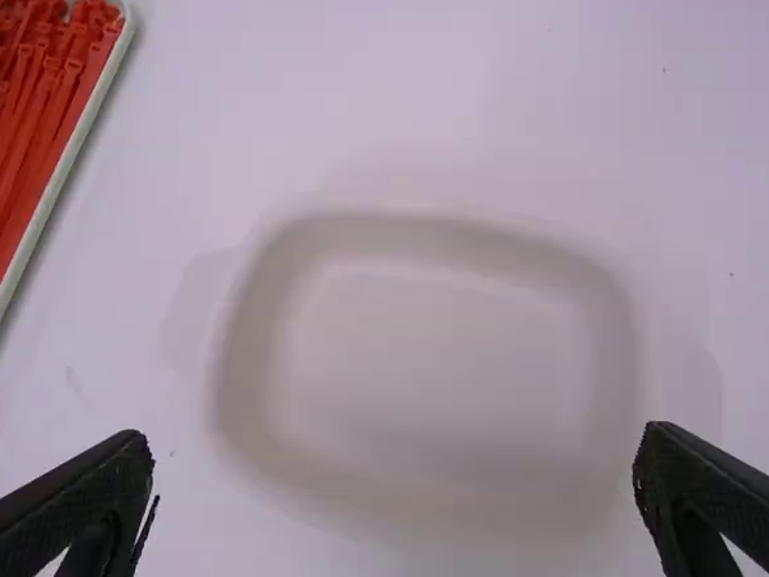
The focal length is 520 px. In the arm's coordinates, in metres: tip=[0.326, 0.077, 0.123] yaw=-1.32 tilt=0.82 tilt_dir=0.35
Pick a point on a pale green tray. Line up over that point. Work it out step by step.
Pale green tray: at (4, 294)
Spot straight below the gripper: (432, 461)
Gap right in the picture ≈ -0.235 m
Gap up in the picture ≈ 0.088 m
Picture right, in the arm's axes = (cos(yaw), sin(yaw)) = (cos(-1.32), sin(-1.32)) = (0.248, -0.969)
Picture up, in the arm's axes = (-sin(yaw), cos(yaw)) = (0.969, 0.248)
Move = gap right * picture right + gap up * picture up = -0.235 * (0.248, -0.969) + 0.088 * (0.969, 0.248) = (0.027, 0.250) m
New position = tip + move = (0.326, 0.077) + (0.027, 0.250) = (0.353, 0.327) m
Distance to move = sqrt(0.027^2 + 0.250^2) = 0.251 m
Already lined up (within 0.02 m)? 0.251 >= 0.02, so no
